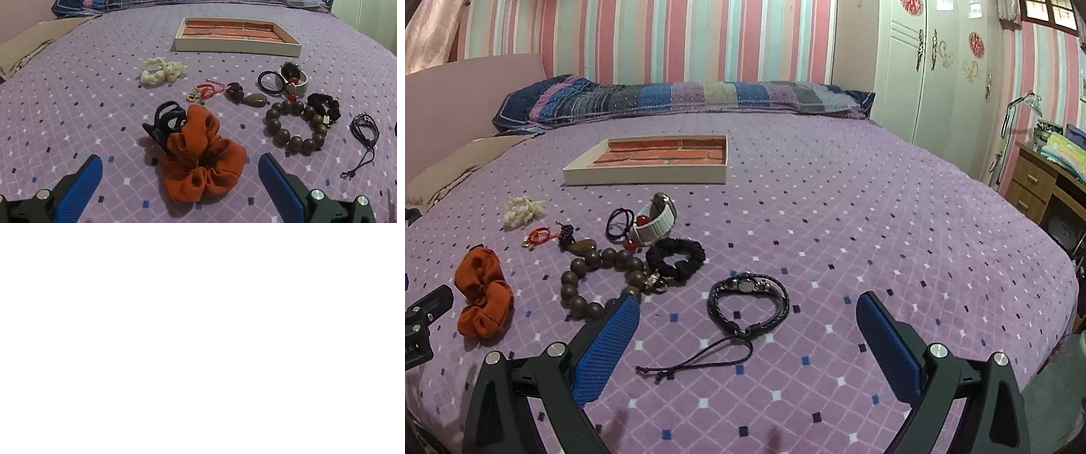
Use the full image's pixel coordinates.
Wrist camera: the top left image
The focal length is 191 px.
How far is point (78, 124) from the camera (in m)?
0.252
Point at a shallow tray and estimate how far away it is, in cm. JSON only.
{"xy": [236, 47], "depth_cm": 43.2}
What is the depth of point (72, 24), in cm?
85.0
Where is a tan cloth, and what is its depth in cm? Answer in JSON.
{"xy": [25, 45], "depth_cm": 59.6}
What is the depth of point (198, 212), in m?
0.159
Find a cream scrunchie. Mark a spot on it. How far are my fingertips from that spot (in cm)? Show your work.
Where the fingertips would meet: at (178, 148), depth ≈ 13.1 cm
Cream scrunchie: at (160, 72), depth ≈ 31.2 cm
Ahead = object depth - fingertip depth = 31.2 - 13.1 = 18.1 cm
Right of the fingertips ≈ -3.0 cm
Down from the fingertips ≈ -7.8 cm
Distance = sqrt(ahead^2 + right^2 + down^2) = sqrt(18.1^2 + (-3.0)^2 + (-7.8)^2) = 19.9 cm
